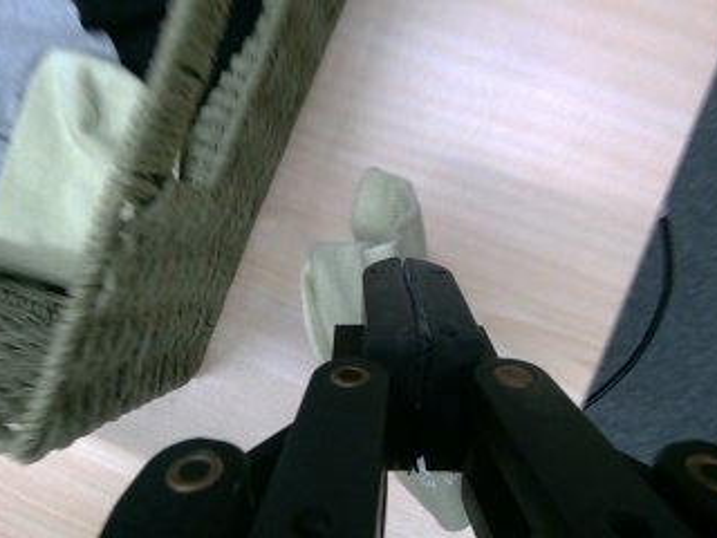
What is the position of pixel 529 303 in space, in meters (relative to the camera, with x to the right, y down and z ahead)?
(0.083, 0.017, 0.235)

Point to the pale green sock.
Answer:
[386,220]

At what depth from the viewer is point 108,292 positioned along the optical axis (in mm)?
140

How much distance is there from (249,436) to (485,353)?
0.642ft

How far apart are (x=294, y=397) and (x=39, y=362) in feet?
0.370

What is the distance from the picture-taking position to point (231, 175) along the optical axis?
0.191m

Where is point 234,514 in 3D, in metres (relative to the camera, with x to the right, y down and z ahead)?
(-0.014, 0.027, 0.053)

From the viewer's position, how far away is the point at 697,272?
0.836 meters

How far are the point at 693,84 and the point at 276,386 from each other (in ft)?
0.817

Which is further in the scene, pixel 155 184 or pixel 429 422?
pixel 155 184

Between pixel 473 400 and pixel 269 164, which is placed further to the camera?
pixel 269 164

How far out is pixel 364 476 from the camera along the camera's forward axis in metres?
0.055

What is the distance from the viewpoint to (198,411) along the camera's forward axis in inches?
9.92

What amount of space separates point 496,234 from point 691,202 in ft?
2.592

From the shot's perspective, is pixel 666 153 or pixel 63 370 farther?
pixel 666 153

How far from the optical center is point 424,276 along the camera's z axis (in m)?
0.122

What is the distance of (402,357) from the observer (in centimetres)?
8.4

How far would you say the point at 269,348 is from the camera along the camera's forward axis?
0.812ft
